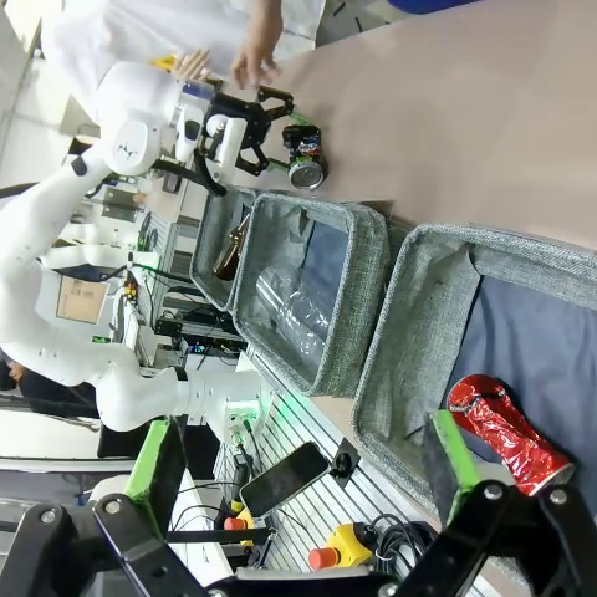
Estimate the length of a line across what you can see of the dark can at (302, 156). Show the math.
True size ~ 5.7 cm
Edges: (289, 159), (323, 153)
Size in pixels = sqrt((323 - 289)**2 + (159 - 153)**2) = 35 px
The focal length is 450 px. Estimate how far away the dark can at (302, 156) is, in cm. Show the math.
Distance = focal length * true size / size in pixels = 450 * 5.7 / 35 = 73.3 cm
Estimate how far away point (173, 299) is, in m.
2.662
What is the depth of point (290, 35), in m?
1.032
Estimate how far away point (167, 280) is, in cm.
239.4
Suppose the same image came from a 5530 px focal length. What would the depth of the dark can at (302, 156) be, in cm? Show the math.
Distance = focal length * true size / size in pixels = 5530 * 5.7 / 35 = 900.6 cm
